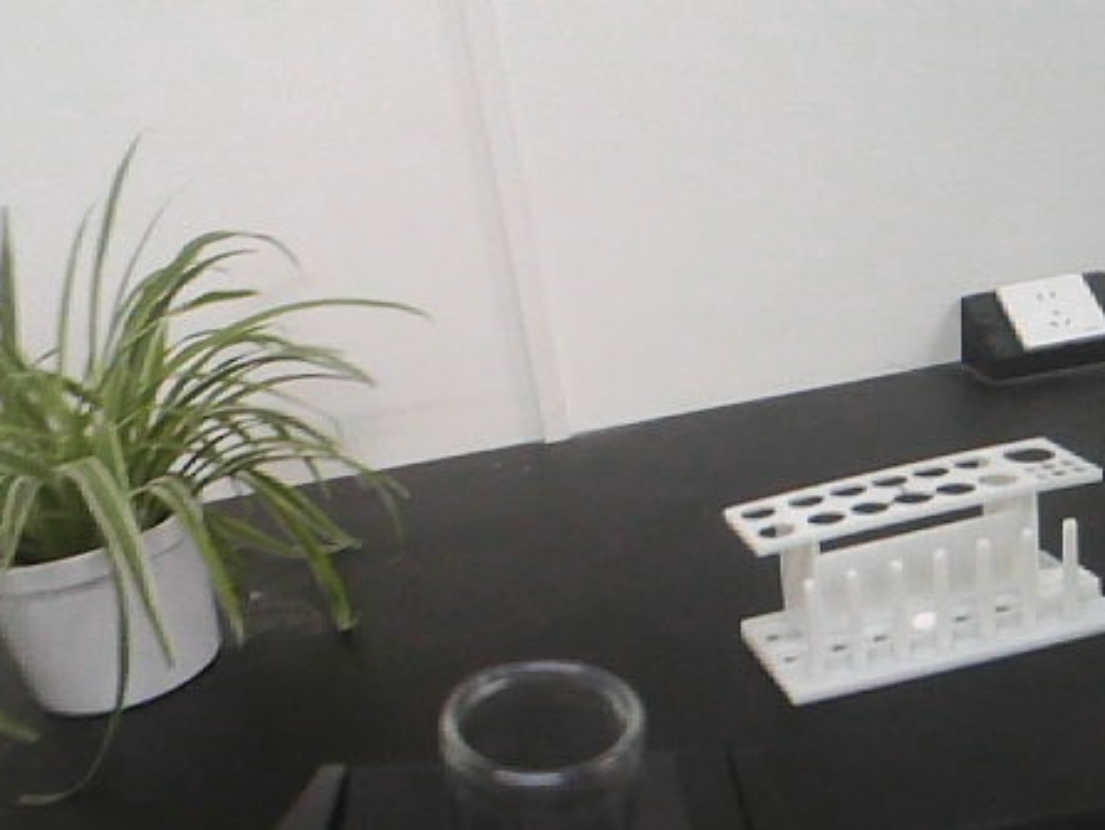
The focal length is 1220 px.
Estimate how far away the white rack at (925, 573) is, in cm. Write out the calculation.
Physical span ≈ 13.2 cm
Opposite edges: (902, 467), (947, 668)
Apparent span = √((947 - 902)² + (668 - 467)²) = 206 px
Depth = focal length × physical span / apparent span = 1220 × 13.2 / 206 = 78.2 cm
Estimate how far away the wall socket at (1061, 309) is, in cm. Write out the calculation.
Physical span ≈ 8.9 cm
Opposite edges: (1008, 319), (1099, 303)
Apparent span = √((1099 - 1008)² + (319 - 303)²) = 92 px
Depth = focal length × physical span / apparent span = 1220 × 8.9 / 92 = 118.0 cm
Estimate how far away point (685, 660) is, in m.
0.813
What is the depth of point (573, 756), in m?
0.099
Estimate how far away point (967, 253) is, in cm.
125.3
